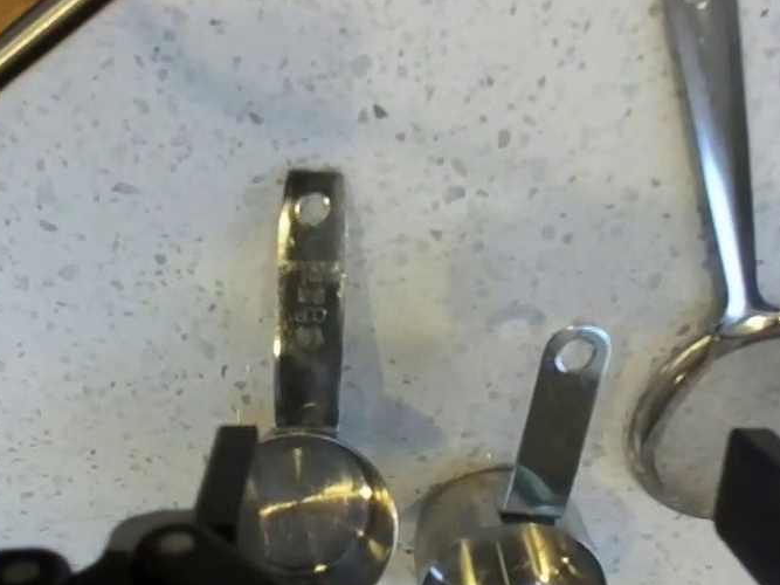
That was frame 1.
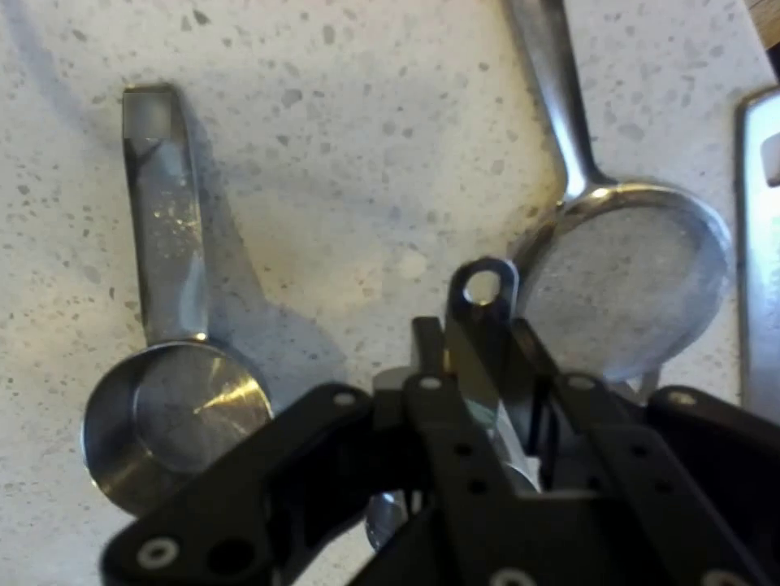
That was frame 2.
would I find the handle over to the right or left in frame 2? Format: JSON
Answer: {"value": "left"}
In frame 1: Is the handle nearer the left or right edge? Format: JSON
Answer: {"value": "right"}
